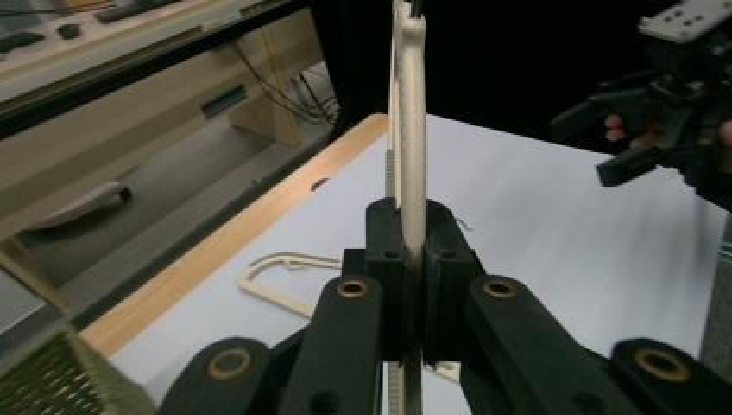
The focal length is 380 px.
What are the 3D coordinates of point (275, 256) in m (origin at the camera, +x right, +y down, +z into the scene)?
(-0.121, 0.065, 0.496)

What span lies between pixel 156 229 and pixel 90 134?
0.491 meters

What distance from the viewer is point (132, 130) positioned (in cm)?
131.9

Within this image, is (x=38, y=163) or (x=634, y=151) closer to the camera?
(x=634, y=151)

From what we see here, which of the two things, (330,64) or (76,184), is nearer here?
(76,184)

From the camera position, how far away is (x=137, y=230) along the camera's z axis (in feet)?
5.246

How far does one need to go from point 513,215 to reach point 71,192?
1.401m

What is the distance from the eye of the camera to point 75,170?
4.033 feet

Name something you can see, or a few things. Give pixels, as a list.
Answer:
- hanger (411, 130)

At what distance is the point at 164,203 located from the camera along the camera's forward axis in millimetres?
1718

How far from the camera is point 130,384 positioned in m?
0.351

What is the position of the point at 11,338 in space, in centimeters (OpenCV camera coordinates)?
(-115.5, 42.3, 121.1)

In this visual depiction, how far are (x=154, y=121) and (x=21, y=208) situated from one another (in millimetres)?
482

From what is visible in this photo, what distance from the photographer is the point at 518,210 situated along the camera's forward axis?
50.5 cm

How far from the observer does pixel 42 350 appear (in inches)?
12.24

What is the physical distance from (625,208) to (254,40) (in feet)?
4.966

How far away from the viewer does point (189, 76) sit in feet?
4.612

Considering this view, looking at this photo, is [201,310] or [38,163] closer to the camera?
[201,310]
